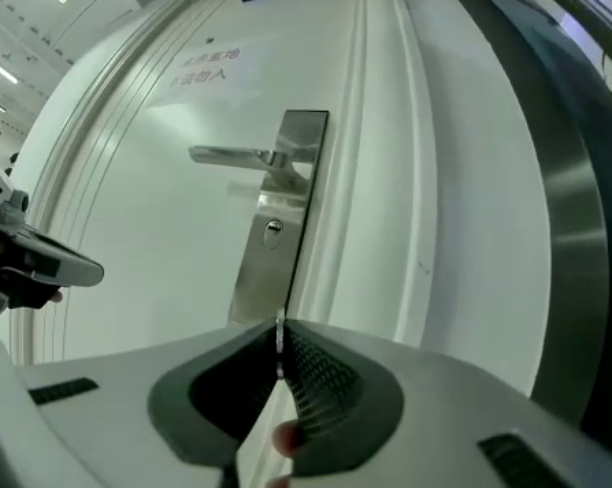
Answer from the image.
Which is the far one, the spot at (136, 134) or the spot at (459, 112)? the spot at (136, 134)
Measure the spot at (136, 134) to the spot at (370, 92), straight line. approx. 50.7 centimetres
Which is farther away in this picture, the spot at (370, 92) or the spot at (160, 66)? the spot at (160, 66)
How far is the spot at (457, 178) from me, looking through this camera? approx. 21.7 centimetres
